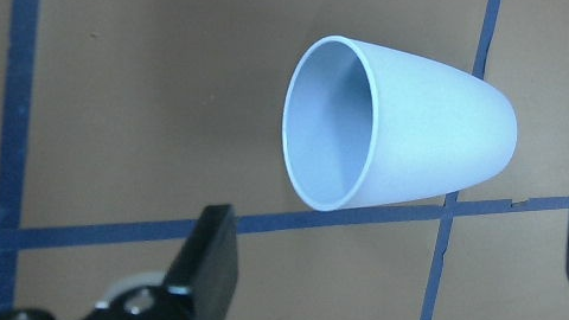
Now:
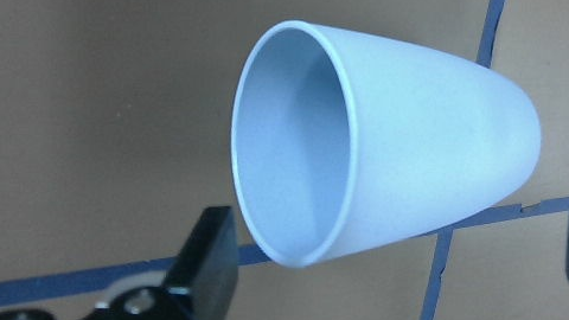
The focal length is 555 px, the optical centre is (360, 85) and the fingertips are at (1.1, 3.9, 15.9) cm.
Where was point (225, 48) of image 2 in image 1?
[281, 57]
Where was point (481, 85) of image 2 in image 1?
[474, 92]
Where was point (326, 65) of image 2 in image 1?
[358, 69]
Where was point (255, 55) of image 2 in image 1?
[305, 59]
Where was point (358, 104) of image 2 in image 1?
[380, 97]
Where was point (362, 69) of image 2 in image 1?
[384, 72]
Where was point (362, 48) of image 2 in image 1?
[385, 57]
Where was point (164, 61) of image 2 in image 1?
[235, 66]
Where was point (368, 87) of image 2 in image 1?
[388, 85]
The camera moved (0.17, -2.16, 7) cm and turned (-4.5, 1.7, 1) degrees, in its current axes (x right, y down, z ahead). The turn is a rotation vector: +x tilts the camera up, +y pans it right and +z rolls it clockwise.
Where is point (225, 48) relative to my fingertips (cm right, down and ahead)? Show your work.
In image 1: (281, 57)
Lens distortion: small
Corrected for the turn = (281, 57) rotated by (4.5, -1.7, -1) degrees = (263, 14)
Parallax in x = 263 - 225 = 38 px
Pixels from centre = 263 - 360 = -97 px
Depth = (focal length * move right - pixels from centre * move ahead) / parallax = (555 * 0.17 - (-97) * 7) / 38 = (94.35 - (-679)) / 38 = 773.35 / 38 = 20.4 cm
Right of the camera = (x - centre x) * depth / focal length = (225 - 360) * 20.4 / 555 = -5.0 cm
Down from the camera = (y - centre y) * depth / focal length = (48 - 85) * 20.4 / 555 = -1.4 cm
Offset = (right, down, depth) - fingertips = (-5.0, -1.4, 20.4) - (1.1, 3.9, 15.9) = (-6.1, -5.3, 4.5) cm
Would closing now pinch that exact spot? no
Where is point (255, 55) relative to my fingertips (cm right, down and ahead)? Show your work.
In image 1: (305, 59)
Lens distortion: small
Corrected for the turn = (305, 59) rotated by (4.5, -1.7, -1) degrees = (287, 16)
Parallax in y = 16 - 55 = -39 px
Pixels from centre = 16 - 85 = -69 px
Depth = (focal length * move down - pixels from centre * move ahead) / parallax = (555 * (-2.16) - (-69) * 7) / (-39) = (-1198.8 - (-483)) / (-39) = -715.8 / (-39) = 18.4 cm
Right of the camera = (x - centre x) * depth / focal length = (255 - 360) * 18.4 / 555 = -3.5 cm
Down from the camera = (y - centre y) * depth / focal length = (55 - 85) * 18.4 / 555 = -1.0 cm
Offset = (right, down, depth) - fingertips = (-3.5, -1.0, 18.4) - (1.1, 3.9, 15.9) = (-4.6, -4.9, 2.5) cm
Would closing now pinch that exact spot? no
